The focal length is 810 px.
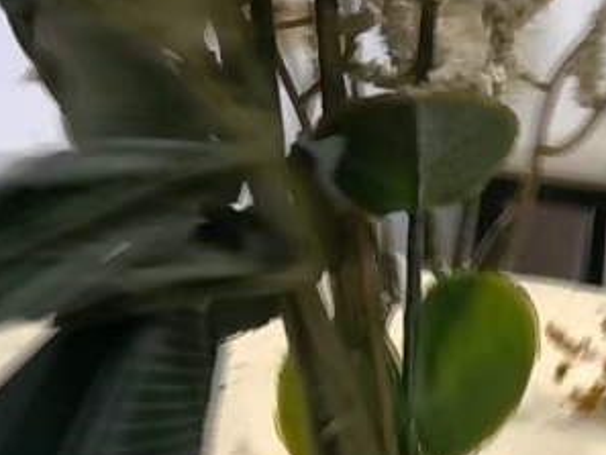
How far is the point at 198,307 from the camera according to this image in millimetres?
86

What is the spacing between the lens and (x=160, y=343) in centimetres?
7.8

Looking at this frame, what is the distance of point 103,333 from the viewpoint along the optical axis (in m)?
0.07

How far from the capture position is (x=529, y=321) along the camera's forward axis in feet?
0.43
